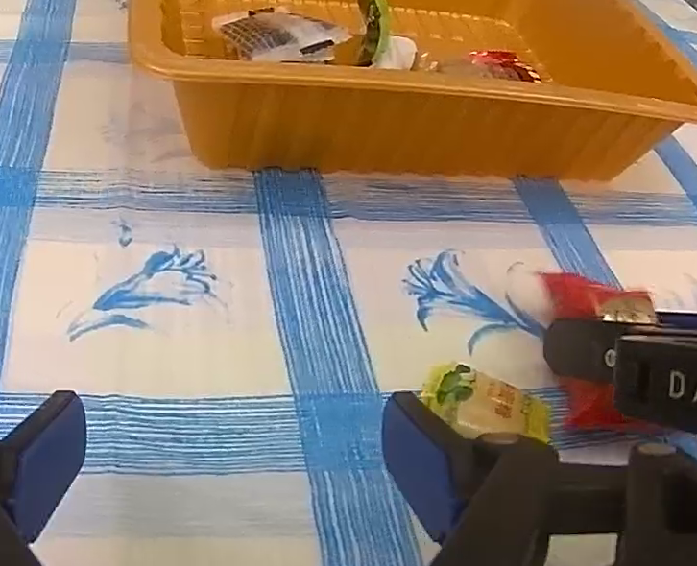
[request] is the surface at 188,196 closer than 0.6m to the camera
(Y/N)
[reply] Y
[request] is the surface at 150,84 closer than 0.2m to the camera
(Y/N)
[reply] N
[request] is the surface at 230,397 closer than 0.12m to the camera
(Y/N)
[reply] N
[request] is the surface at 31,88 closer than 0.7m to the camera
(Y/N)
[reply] Y
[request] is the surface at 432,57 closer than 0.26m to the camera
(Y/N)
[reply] N
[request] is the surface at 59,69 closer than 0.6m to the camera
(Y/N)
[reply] Y
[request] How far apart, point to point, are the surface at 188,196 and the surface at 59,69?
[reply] 0.111m
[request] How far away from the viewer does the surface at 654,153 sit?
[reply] 0.377m
